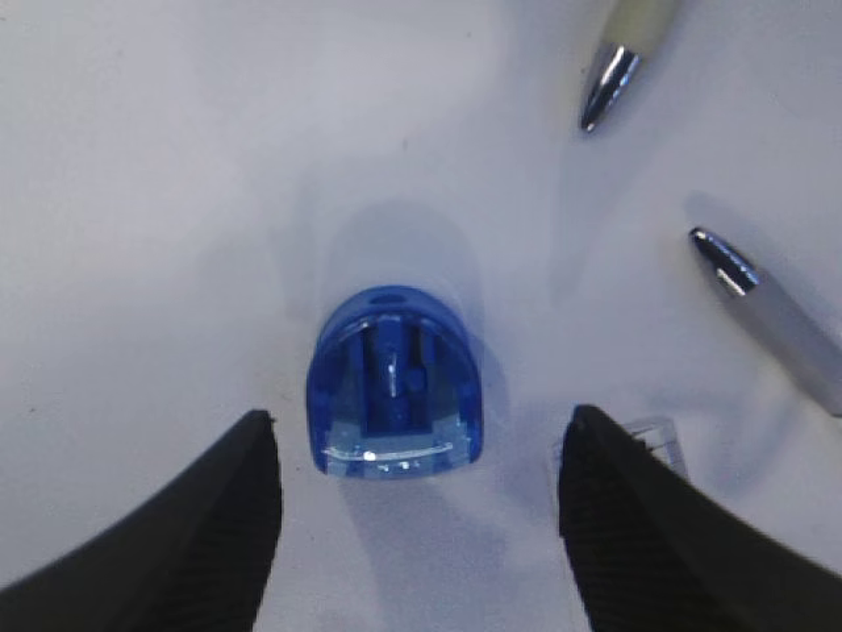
gripper centering move for the grey pen at (808, 352): Right 3.4 inches, up 0.1 inches.
the blue pencil sharpener at (392, 378) depth along approach from fingertips: 0.5 inches.
the blue pencil sharpener at (392, 378) lateral position vs fingertips: Left 0.2 inches.
the grey pen at (808, 352) ahead of fingertips along the gripper's axis: 0.8 inches.
